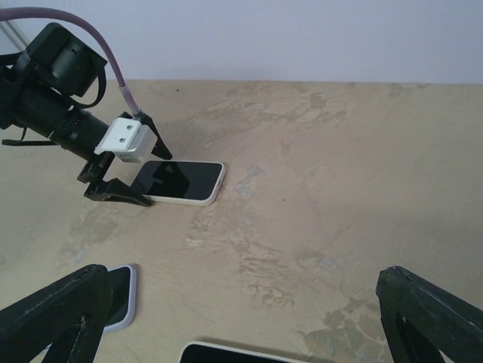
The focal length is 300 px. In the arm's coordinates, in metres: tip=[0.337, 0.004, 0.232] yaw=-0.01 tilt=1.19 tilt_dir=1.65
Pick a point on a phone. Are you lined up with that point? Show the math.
Phone: pixel (192, 183)
Where the gripper would land if lowered straight down: below the image
Offset right in the image ≈ -0.130 m
Offset up in the image ≈ 0.249 m
Image right, in the arm's axes = (cos(yaw), sin(yaw)) = (cos(-0.01), sin(-0.01)) = (1.000, -0.010)
Image up, in the arm's axes = (-sin(yaw), cos(yaw)) = (0.010, 1.000)
Move = offset right * image right + offset up * image up = -0.130 * (1.000, -0.010) + 0.249 * (0.010, 1.000) = (-0.128, 0.250) m
Goal = tip + move = (0.337, 0.004) + (-0.128, 0.250) = (0.209, 0.254) m
Distance to move = sqrt((-0.128)^2 + 0.250^2) = 0.281 m
Lined up (within 0.02 m)? 0.281 >= 0.02, so no
